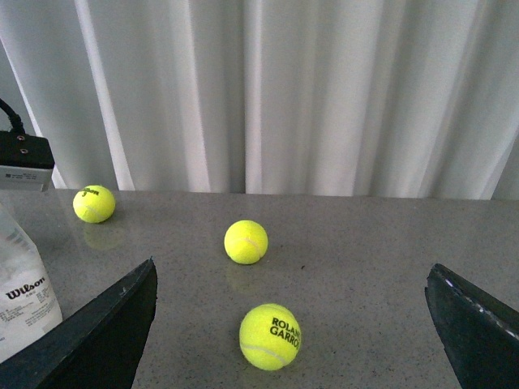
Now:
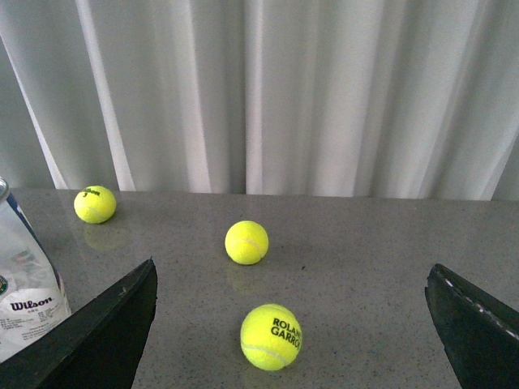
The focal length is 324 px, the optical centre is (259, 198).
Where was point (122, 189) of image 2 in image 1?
[121, 188]
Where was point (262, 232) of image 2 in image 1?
[261, 232]
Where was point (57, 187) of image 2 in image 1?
[56, 187]
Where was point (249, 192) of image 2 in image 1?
[248, 191]
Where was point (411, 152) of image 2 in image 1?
[411, 152]
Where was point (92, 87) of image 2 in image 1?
[91, 86]
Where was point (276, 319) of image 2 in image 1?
[275, 319]
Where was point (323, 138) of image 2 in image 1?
[323, 137]
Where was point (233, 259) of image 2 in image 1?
[233, 259]
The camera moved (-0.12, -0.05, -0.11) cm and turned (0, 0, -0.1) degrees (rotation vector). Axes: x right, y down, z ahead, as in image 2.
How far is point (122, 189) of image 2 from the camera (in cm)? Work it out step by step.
Match in image 1: (121, 188)
Lens distortion: small
With the camera's turn undone = (121, 188) rotated by (0, 0, 0.1) degrees = (121, 188)
Disparity in x = 121 - 122 = -1 px, too small to triangulate
Depth ≈ 70.9 cm
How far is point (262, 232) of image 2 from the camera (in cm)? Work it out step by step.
Match in image 1: (261, 232)
Lens distortion: small
With the camera's turn undone = (261, 232) rotated by (0, 0, 0.1) degrees = (261, 232)
Disparity in x = 261 - 262 = -1 px, too small to triangulate
Depth ≈ 49.6 cm
